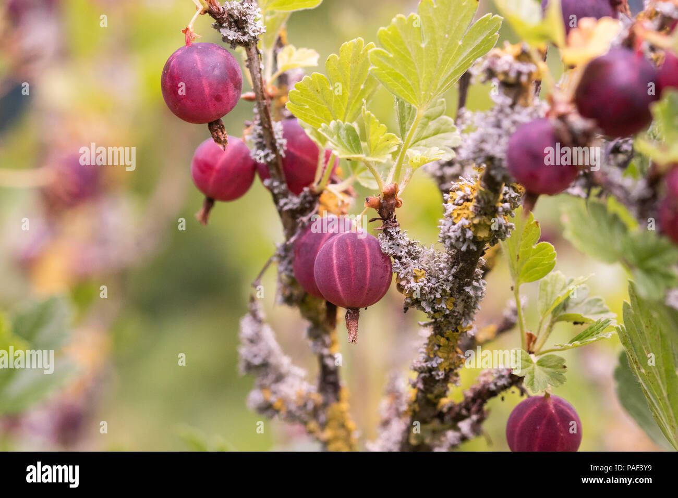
The camera depth at the ripe gooseberry located at 352,274 is 0.165 meters.
The breadth of the ripe gooseberry located at 352,274 is about 0.016 meters.
